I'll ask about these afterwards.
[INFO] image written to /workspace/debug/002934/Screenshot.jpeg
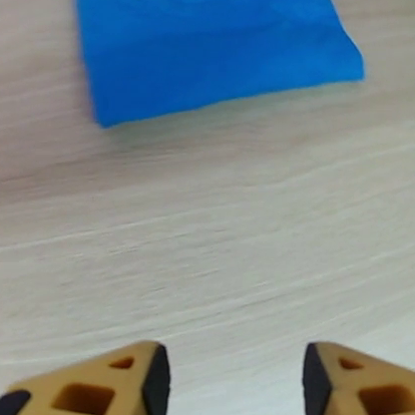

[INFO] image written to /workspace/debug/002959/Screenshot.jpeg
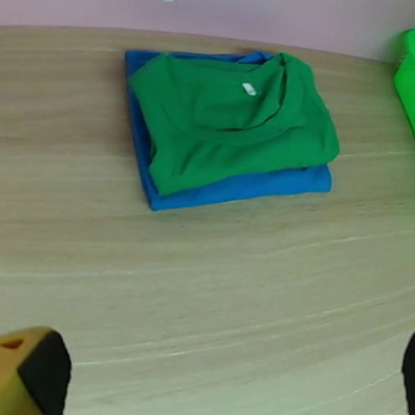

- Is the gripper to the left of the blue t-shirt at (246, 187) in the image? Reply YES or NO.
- YES
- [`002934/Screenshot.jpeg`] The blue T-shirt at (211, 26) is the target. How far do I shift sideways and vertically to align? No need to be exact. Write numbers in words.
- Two centimetres left, two centimetres up
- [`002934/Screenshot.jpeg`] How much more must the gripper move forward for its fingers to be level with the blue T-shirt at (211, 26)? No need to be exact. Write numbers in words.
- Thirty-one centimetres
